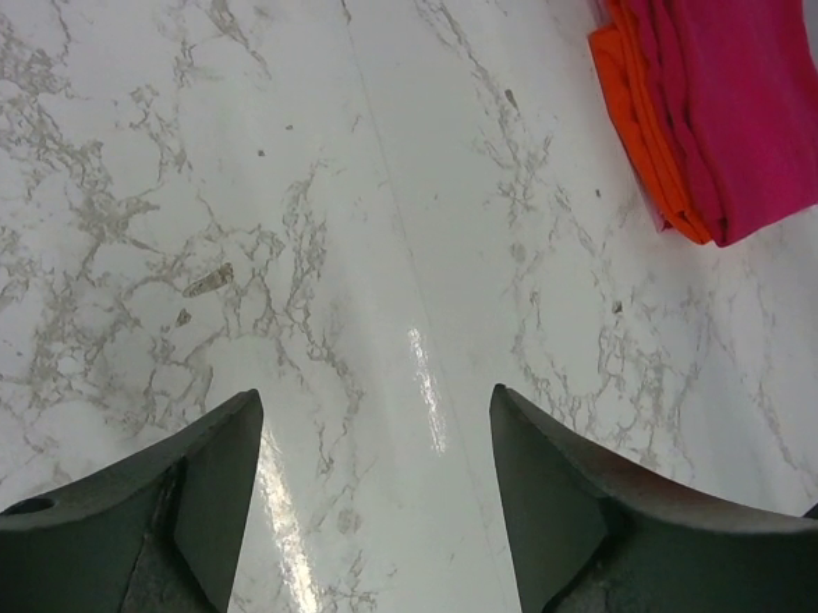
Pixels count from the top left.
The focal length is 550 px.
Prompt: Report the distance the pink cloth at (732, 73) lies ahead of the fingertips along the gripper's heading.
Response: 12.7 inches

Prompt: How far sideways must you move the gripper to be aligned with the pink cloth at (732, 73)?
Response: 10.3 inches right

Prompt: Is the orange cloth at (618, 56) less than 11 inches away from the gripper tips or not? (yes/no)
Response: no

